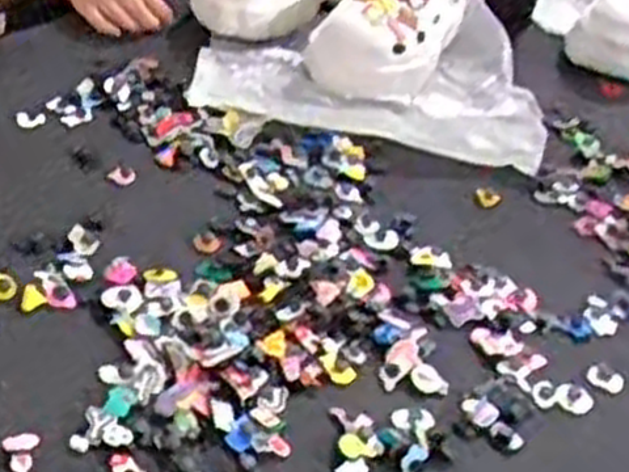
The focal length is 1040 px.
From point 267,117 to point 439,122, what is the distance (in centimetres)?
16.8

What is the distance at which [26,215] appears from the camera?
840mm

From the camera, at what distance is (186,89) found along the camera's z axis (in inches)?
39.59

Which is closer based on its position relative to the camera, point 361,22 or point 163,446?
point 163,446

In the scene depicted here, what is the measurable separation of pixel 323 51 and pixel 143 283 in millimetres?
367

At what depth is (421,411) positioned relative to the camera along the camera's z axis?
0.763 meters

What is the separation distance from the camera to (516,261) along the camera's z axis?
931 mm

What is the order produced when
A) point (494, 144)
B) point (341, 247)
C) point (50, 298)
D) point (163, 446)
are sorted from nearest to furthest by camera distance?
point (163, 446), point (50, 298), point (341, 247), point (494, 144)

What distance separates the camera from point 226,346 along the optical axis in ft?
2.502

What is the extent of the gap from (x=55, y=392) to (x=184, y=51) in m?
0.469

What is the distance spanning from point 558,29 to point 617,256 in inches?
14.49

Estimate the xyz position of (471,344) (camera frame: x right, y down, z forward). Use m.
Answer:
(0.121, 0.085, 0.837)

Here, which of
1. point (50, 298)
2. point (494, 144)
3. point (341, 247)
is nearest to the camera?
point (50, 298)

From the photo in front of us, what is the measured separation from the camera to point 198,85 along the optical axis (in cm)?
100.3

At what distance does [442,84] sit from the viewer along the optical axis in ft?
3.755

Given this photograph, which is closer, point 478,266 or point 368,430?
point 368,430

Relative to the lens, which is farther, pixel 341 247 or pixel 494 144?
pixel 494 144

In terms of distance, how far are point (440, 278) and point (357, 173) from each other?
0.148m

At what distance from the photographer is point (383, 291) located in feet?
2.821

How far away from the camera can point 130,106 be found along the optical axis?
988mm

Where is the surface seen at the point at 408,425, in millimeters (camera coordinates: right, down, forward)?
(65, 134, 751)

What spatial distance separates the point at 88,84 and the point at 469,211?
0.380 meters

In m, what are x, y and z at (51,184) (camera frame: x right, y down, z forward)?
(-0.228, -0.045, 0.883)
